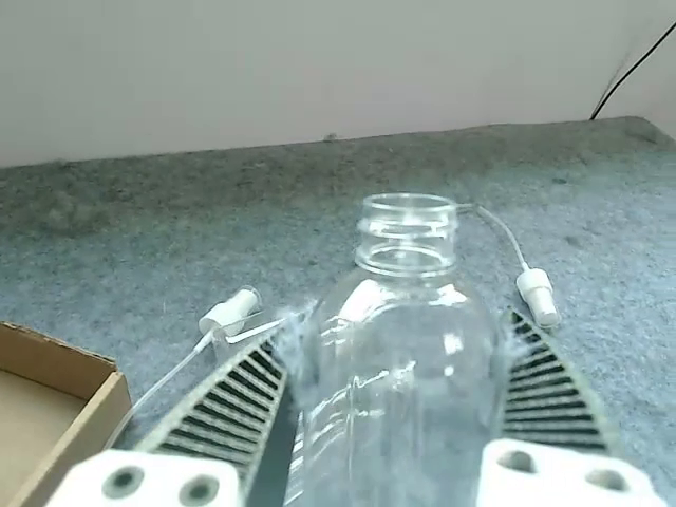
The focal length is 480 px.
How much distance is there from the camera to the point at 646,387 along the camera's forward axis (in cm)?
31.3

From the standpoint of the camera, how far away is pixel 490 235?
16.67 inches

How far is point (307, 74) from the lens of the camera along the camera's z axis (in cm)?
46.3

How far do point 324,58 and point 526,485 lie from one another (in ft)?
1.470

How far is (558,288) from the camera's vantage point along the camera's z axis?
379mm

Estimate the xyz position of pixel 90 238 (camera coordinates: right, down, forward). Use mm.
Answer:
(-186, -11, 361)

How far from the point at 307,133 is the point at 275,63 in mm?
83

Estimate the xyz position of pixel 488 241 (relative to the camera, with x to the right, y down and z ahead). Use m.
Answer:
(0.132, -0.010, 0.416)

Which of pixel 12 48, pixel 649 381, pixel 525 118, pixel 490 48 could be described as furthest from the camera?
pixel 525 118

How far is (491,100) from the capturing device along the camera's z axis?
1.869ft

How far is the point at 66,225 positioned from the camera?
1.207ft

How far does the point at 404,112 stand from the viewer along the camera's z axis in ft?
1.751

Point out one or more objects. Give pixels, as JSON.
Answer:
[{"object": "clear bottle", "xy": [407, 349]}]

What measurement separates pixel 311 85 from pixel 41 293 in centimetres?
30.0

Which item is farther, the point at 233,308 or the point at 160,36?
the point at 160,36

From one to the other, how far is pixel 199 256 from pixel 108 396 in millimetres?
153

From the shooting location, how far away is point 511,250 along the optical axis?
40.9 cm
